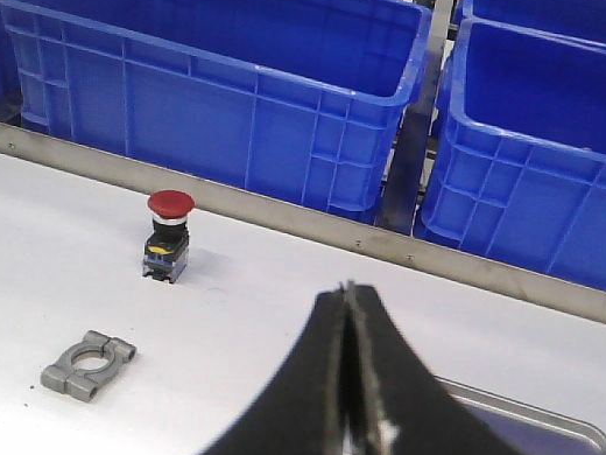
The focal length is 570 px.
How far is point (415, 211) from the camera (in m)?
0.647
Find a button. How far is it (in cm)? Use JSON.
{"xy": [167, 236], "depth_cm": 50.4}
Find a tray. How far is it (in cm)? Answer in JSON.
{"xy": [538, 426], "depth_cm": 45.5}
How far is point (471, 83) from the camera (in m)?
0.834
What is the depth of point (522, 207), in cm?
56.8
